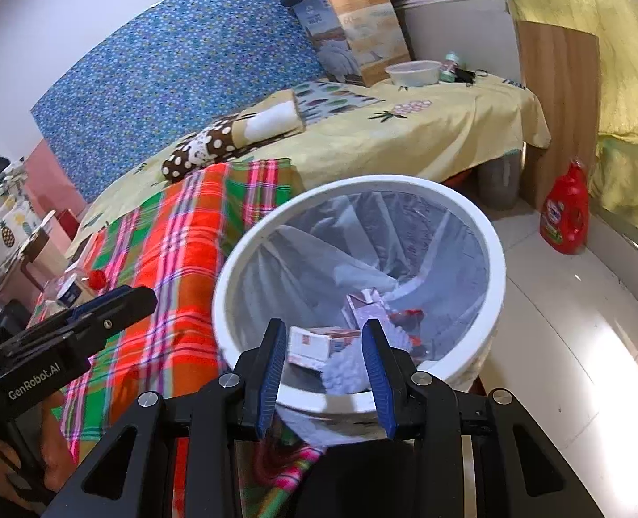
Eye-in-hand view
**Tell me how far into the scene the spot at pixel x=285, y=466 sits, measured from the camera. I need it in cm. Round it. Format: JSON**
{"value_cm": 18}

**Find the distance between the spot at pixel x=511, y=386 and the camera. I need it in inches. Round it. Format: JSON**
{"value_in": 19}

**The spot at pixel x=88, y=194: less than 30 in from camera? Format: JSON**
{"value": false}

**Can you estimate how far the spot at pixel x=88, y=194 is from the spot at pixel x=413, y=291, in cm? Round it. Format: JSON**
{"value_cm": 183}

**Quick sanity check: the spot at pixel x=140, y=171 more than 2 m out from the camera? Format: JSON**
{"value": false}

